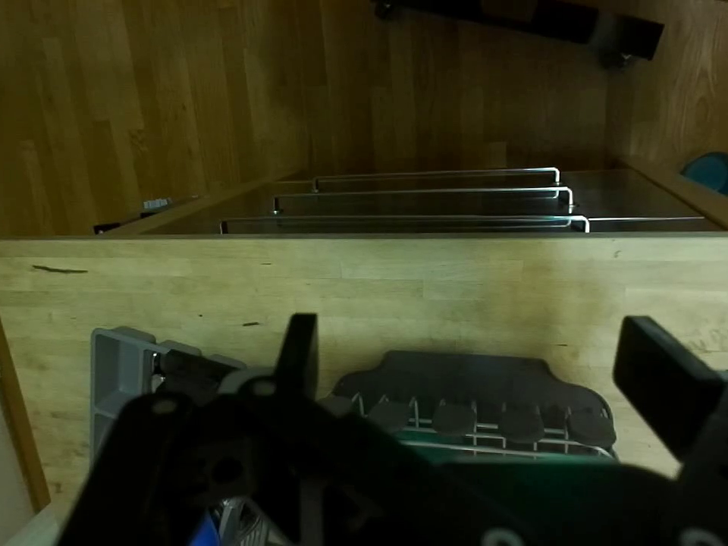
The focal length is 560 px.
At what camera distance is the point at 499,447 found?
20.17 inches

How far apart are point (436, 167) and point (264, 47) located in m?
0.573

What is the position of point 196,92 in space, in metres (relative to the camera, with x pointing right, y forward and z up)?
(-0.483, 1.604, 0.520)

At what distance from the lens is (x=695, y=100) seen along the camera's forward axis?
130.0cm

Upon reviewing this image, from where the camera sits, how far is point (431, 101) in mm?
1451

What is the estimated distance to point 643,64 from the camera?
1.307 meters

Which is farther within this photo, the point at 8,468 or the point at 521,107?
the point at 8,468

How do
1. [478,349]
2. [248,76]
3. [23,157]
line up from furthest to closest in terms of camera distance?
[23,157], [248,76], [478,349]

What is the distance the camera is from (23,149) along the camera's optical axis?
181.2cm

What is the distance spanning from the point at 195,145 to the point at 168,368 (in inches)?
46.02

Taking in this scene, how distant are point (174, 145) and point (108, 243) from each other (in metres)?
1.072

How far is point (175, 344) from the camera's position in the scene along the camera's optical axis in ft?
2.282

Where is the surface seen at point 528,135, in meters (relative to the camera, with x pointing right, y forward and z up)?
(0.415, 1.415, 0.349)

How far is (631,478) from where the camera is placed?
0.307ft

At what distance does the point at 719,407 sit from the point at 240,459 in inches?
3.83

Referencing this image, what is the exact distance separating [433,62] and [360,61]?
192 millimetres

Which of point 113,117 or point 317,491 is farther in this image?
point 113,117

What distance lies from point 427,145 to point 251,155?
20.23 inches

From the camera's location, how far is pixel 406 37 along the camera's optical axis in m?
1.422

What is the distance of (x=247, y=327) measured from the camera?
0.675 m

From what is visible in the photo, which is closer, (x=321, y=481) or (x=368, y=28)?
(x=321, y=481)

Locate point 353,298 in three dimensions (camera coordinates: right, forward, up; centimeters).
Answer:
(-1.2, 62.8, -2.9)

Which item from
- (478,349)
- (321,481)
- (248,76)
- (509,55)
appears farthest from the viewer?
(248,76)
